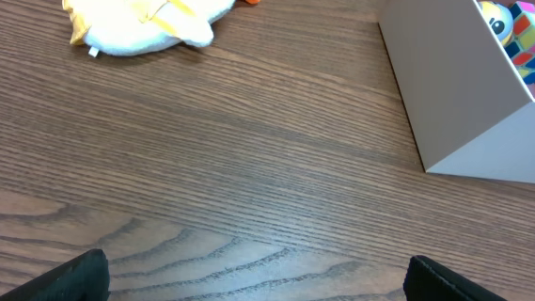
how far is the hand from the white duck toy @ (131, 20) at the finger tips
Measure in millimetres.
196 millimetres.
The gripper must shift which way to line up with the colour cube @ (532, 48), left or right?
Right.
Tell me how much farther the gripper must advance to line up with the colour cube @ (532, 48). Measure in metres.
0.247 metres.
